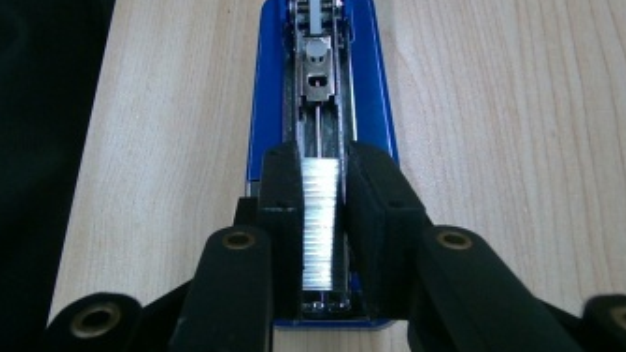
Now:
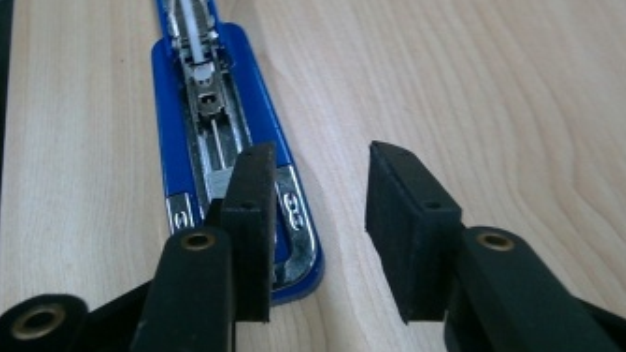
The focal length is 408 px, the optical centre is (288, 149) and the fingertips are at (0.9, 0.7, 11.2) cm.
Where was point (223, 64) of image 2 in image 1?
[341, 38]
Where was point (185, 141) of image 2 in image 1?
[282, 120]
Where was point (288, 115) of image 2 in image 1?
[404, 112]
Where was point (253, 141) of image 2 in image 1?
[358, 139]
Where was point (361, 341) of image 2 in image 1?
out of view
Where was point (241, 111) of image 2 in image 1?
[352, 101]
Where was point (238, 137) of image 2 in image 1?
[342, 133]
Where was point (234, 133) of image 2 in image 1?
[339, 128]
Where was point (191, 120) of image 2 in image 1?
[293, 101]
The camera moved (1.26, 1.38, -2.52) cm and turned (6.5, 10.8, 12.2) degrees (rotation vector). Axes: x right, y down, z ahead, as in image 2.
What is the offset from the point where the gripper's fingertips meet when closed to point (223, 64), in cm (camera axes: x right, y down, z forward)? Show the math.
In image 1: (341, 38)
Lens distortion: small
Without the rotation = (341, 38) rotated by (-6.5, -10.8, -12.2) degrees = (245, 86)
Shift in x = 245 - 223 = 22 px
Pixels from centre = 245 - 288 = -43 px
Depth = (focal length · move right - pixels from centre · move ahead) / shift = (408 · 1.26 - (-43) · (-2.52)) / 22 = (514.08 - 108.36) / 22 = 405.72 / 22 = 18.4 cm
Right of the camera = (x - centre x) · depth / focal length = (223 - 288) · 18.4 / 408 = -2.9 cm
Down from the camera = (y - centre y) · depth / focal length = (64 - 149) · 18.4 / 408 = -3.8 cm
Offset = (right, down, depth) - fingertips = (-2.9, -3.8, 18.4) - (0.9, 0.7, 11.2) = (-3.8, -4.5, 7.2) cm
Between the fingers? no
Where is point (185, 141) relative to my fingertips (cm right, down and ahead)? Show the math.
In image 1: (282, 120)
Lens distortion: small
Without the rotation = (282, 120) rotated by (-6.5, -10.8, -12.2) degrees = (203, 176)
Shift in y = 176 - 141 = 35 px
Pixels from centre = 176 - 149 = 27 px
Depth = (focal length · move down - pixels from centre · move ahead) / shift = (408 · 1.38 - 27 · (-2.52)) / 35 = (563.04 - (-68.04)) / 35 = 631.08 / 35 = 18.0 cm
Right of the camera = (x - centre x) · depth / focal length = (185 - 288) · 18.0 / 408 = -4.5 cm
Down from the camera = (y - centre y) · depth / focal length = (141 - 149) · 18.0 / 408 = -0.4 cm
Offset = (right, down, depth) - fingertips = (-4.5, -0.4, 18.0) - (0.9, 0.7, 11.2) = (-5.4, -1.1, 6.8) cm
Between the fingers? no
